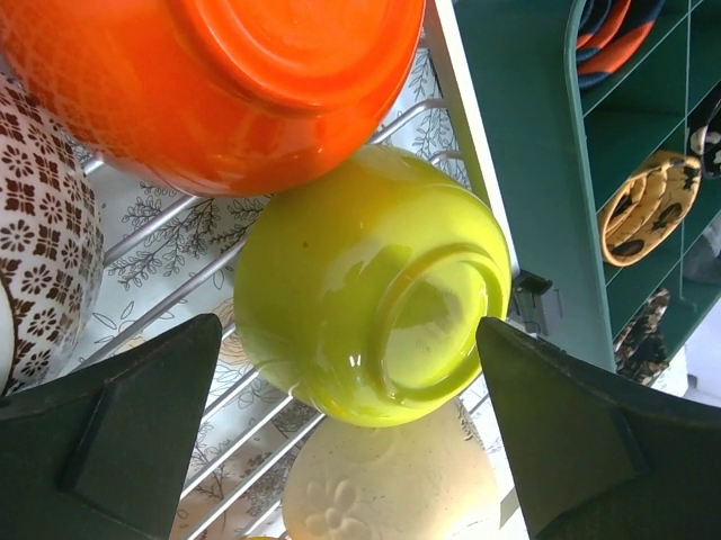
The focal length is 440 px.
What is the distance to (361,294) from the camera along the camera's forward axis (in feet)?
0.428

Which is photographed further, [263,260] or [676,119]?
[676,119]

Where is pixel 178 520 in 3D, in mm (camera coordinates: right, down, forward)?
(-92, 131, 233)

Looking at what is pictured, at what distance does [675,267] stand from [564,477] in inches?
12.33

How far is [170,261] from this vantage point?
0.608 ft

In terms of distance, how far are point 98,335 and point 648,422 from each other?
0.187 metres

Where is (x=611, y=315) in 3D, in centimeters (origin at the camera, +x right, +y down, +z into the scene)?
(18.6, 3.0, 31.4)

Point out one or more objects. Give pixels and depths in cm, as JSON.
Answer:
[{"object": "brown-patterned bowl", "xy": [34, 225], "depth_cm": 8.8}, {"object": "lime green bowl", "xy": [372, 293], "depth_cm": 13.1}]

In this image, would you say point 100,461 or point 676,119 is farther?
point 676,119

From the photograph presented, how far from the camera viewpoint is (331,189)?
0.467 feet

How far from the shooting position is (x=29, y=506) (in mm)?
66

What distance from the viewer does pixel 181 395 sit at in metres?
0.120

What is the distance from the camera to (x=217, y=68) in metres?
0.078

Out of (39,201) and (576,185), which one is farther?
(576,185)

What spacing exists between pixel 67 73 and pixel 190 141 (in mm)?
26

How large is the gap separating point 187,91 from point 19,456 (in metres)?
0.066

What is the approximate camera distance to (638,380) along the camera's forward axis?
32.9cm

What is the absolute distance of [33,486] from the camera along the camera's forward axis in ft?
0.214
